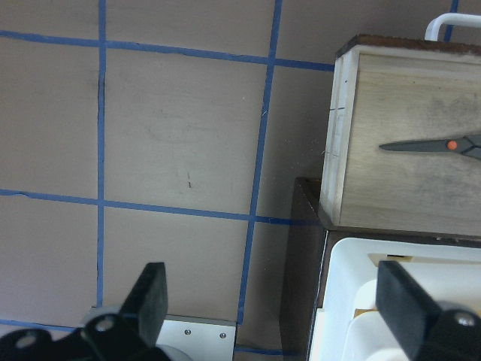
How far past the fingertips, in the pointing direction, is the handle at <470, 20>? No need to be exact.
23 cm
Quick one: is the handle at <470, 20> leftward of the tool tip? Return a boolean.
False
